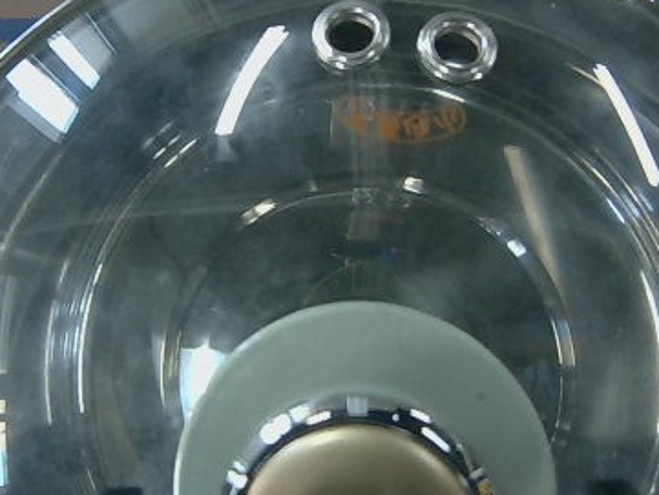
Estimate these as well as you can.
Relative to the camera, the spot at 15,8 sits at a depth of 32.6 centimeters.
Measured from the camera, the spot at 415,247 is 20.4 centimeters away.
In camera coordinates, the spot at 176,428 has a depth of 20.4 centimeters.
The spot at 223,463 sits 15.2 centimeters from the camera.
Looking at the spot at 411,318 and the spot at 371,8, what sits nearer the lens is the spot at 411,318.
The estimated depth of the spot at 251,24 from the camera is 19.3 centimeters.
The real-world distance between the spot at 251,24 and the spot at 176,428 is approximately 9.7 centimeters.
